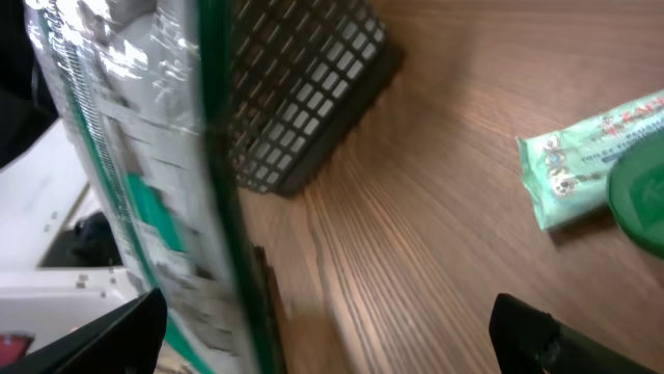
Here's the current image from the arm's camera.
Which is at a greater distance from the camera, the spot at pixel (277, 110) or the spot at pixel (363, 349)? the spot at pixel (277, 110)
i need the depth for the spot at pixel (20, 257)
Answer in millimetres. about 2431 mm
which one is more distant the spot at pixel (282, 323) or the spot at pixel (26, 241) the spot at pixel (26, 241)
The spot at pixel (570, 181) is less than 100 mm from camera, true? no
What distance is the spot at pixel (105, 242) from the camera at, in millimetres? about 2275 mm
